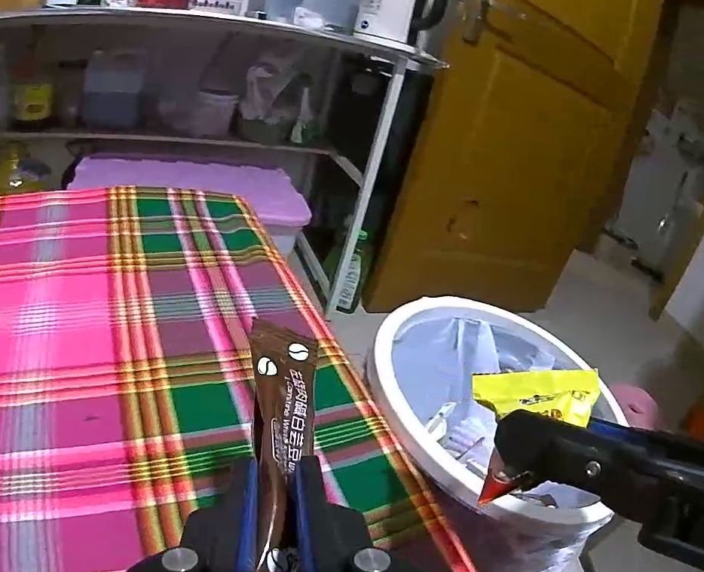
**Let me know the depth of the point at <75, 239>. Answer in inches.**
Roughly 14.2 in.

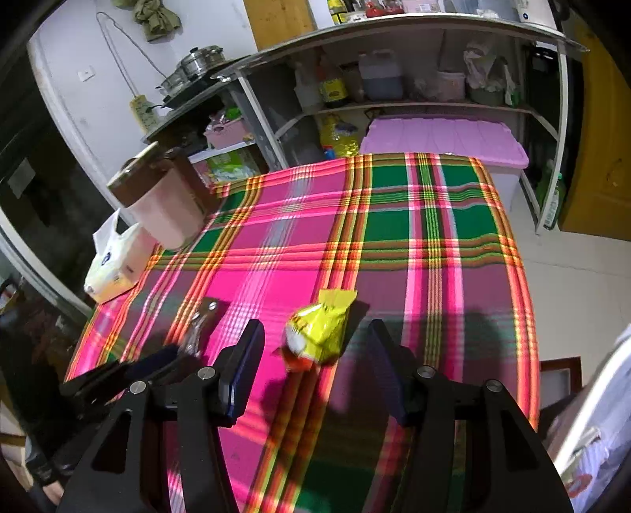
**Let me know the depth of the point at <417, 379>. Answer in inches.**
Roughly 2.8 in.

